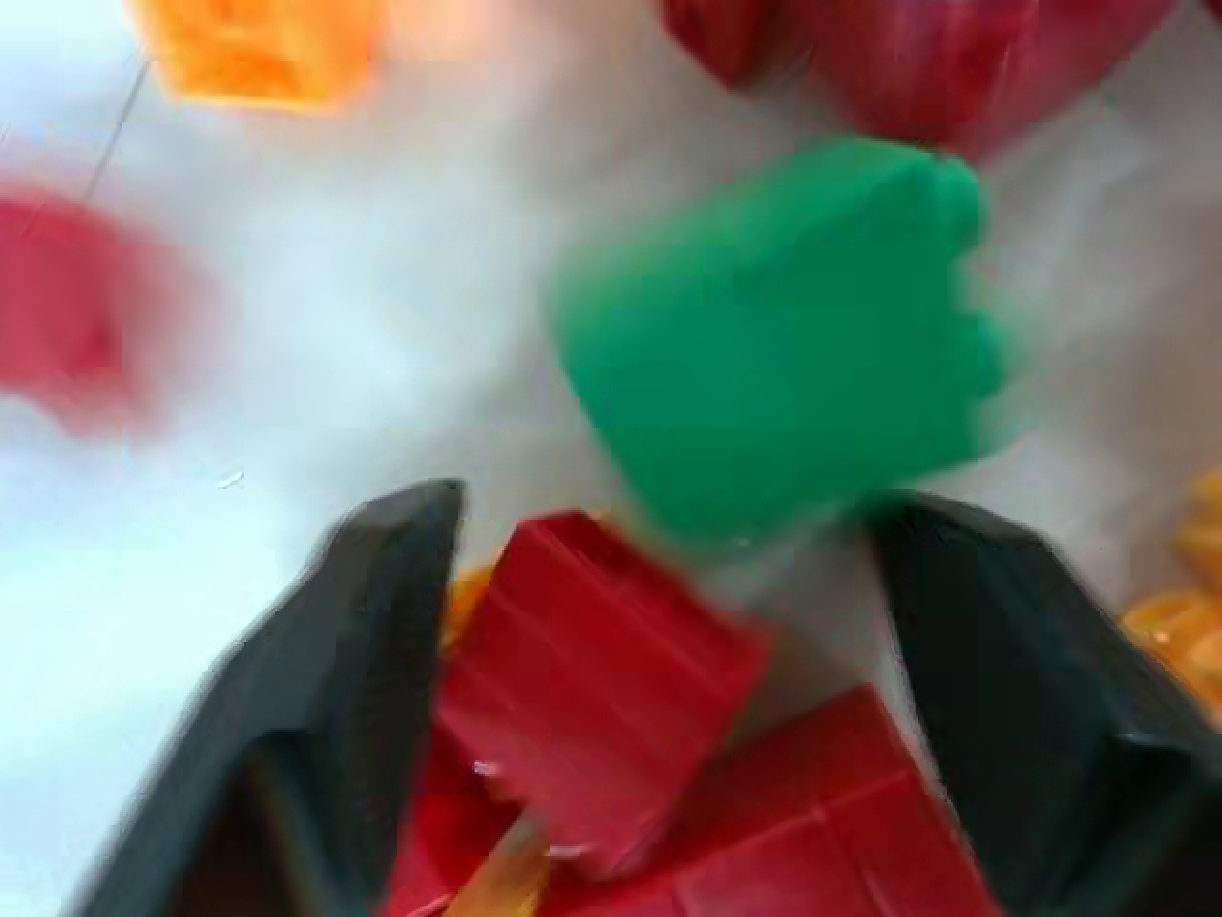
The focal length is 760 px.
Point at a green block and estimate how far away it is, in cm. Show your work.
Position in the image: (778, 354)
Endpoints: (587, 412), (961, 279)
Apparent size = sqrt((961 - 587)^2 + (412 - 279)^2) = 397 px
Actual size: about 4.1 cm
Depth = focal length * actual size / apparent size = 760 * 4.1 / 397 = 7.8 cm
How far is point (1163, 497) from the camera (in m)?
0.092
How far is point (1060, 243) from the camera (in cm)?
9.6
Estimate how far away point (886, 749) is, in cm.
8.2
